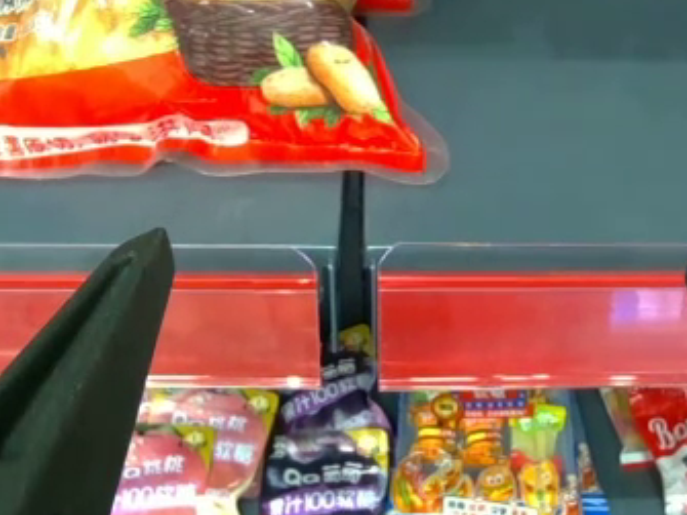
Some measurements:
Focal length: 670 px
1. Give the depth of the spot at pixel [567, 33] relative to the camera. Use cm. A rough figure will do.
32 cm
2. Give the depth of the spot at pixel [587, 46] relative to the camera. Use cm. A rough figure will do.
31 cm
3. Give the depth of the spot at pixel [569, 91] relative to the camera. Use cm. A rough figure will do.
29 cm
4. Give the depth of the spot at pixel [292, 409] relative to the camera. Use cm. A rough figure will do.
60 cm
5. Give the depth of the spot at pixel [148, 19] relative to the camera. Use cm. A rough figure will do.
24 cm
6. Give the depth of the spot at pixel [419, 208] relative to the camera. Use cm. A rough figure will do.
23 cm
